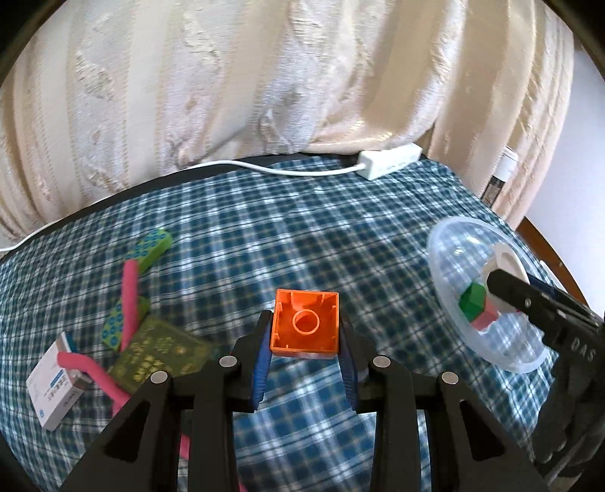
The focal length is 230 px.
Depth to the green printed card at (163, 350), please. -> 0.134 m.
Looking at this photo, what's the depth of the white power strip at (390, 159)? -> 0.367 m.
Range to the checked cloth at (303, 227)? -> 0.278 m.
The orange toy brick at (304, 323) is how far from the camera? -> 0.107 m.
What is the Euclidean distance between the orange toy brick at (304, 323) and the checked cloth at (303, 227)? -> 0.183 m.
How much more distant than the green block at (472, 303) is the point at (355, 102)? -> 0.186 m.
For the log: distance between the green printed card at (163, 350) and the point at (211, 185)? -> 0.269 m.
